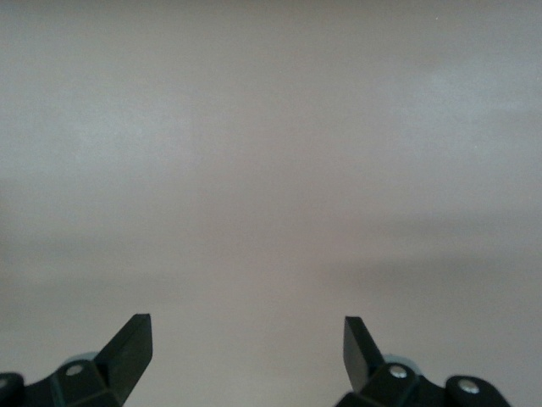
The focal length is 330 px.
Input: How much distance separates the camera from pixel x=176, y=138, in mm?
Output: It's about 492 millimeters away.
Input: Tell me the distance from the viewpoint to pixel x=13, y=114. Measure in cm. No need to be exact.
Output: 49 centimeters.
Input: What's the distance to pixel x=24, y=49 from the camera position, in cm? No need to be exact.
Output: I'd estimate 48 centimeters.
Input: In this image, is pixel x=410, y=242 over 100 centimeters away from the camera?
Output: no
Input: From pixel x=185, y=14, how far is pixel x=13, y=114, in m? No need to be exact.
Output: Straight line: 0.30 meters.
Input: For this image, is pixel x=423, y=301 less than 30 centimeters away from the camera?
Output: no
